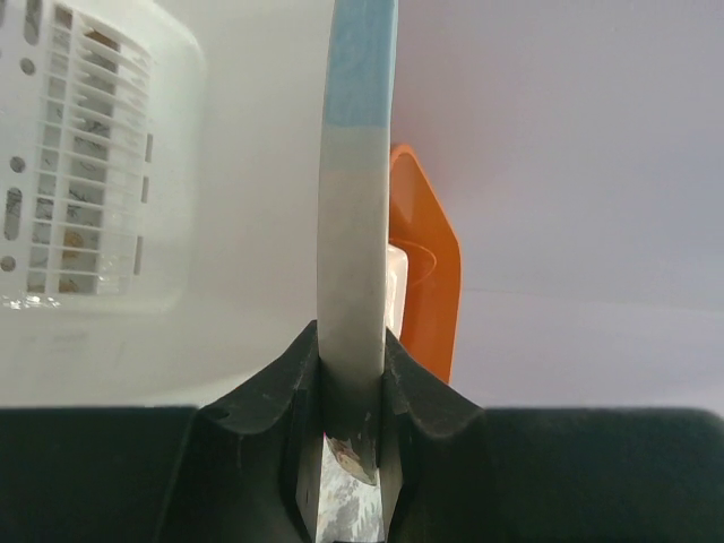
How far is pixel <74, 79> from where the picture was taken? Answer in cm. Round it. 27 centimeters
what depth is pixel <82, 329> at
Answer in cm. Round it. 29 centimeters
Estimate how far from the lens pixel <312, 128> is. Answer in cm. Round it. 33 centimeters
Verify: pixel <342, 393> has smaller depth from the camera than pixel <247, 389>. no
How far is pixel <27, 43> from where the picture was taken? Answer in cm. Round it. 25 centimeters
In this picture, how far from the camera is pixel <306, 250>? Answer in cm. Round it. 33 centimeters
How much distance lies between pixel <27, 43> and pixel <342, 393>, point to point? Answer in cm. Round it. 28 centimeters
